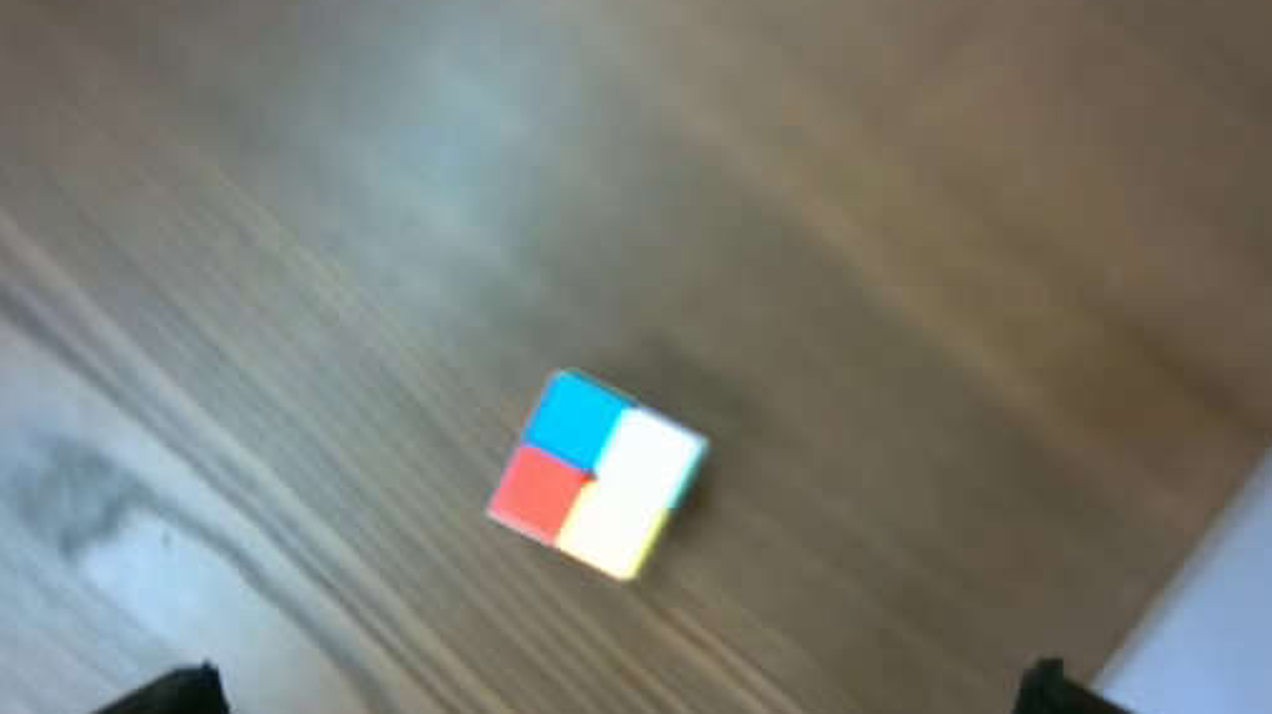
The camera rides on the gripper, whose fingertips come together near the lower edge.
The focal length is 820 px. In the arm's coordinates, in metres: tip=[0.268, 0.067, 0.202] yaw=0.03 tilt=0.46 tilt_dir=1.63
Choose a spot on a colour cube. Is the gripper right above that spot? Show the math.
Colour cube: at (602, 468)
Spot straight below the gripper: (624, 523)
Offset right in the picture ≈ -0.007 m
Offset up in the picture ≈ 0.018 m
Picture right, in the arm's axes = (cos(yaw), sin(yaw)) = (cos(0.03), sin(0.03)) = (1.000, 0.030)
Picture up, in the arm's axes = (-sin(yaw), cos(yaw)) = (-0.030, 1.000)
Move = offset right × picture right + offset up × picture up = -0.007 × (1.000, 0.030) + 0.018 × (-0.030, 1.000) = (-0.008, 0.018) m
Target = tip + move = (0.268, 0.067) + (-0.008, 0.018) = (0.260, 0.085) m
Length of the move = √((-0.008)² + 0.018²) = 0.01970 m
Lined up (within 0.02 m)? 0.01970 < 0.02, so yes
